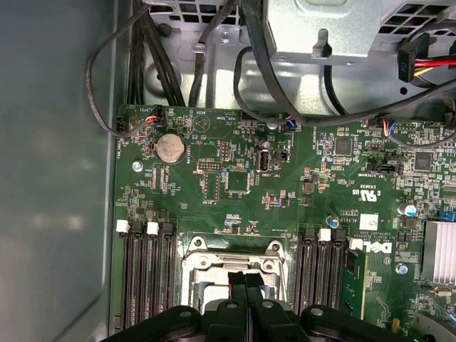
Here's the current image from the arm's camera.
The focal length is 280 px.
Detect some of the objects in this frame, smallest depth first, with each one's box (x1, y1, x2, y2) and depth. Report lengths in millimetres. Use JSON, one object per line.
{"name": "black cable", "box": [242, 0, 456, 127], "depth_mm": 126}
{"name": "black cable", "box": [189, 0, 238, 107], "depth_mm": 183}
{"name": "black cable", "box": [388, 131, 456, 150], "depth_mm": 190}
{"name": "silver heatsink", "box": [422, 222, 456, 284], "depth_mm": 192}
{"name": "black cable", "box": [234, 47, 286, 125], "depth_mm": 196}
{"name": "black memory slot", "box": [328, 242, 346, 309], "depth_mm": 198}
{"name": "black memory slot", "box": [150, 236, 161, 316], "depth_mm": 200}
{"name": "black memory slot", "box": [160, 232, 176, 312], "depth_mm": 200}
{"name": "black memory slot", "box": [313, 242, 332, 306], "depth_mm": 201}
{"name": "black memory slot", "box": [139, 237, 156, 322], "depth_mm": 201}
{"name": "black memory slot", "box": [294, 229, 316, 314], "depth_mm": 201}
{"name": "green motherboard", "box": [110, 105, 456, 334], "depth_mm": 202}
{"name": "black memory slot", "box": [123, 234, 142, 328], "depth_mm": 202}
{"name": "black cable", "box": [323, 65, 349, 115], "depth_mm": 204}
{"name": "silver metal bracket", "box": [192, 43, 207, 60], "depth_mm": 210}
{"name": "black cable", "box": [135, 26, 145, 105], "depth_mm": 214}

